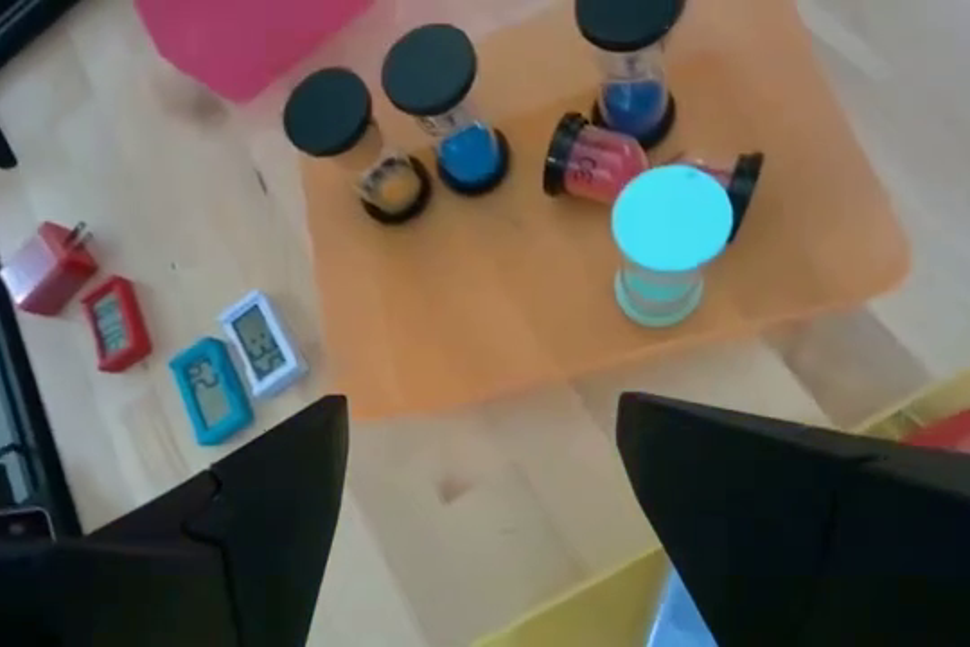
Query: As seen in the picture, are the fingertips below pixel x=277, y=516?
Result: No.
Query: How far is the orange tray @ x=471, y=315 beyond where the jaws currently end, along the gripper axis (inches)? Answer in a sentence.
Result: Looking down the gripper's axis, the fingertips are behind the orange tray by 9.0 inches.
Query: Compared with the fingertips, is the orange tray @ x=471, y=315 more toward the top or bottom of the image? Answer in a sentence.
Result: The orange tray @ x=471, y=315 is closer to the top edge than the fingertips.
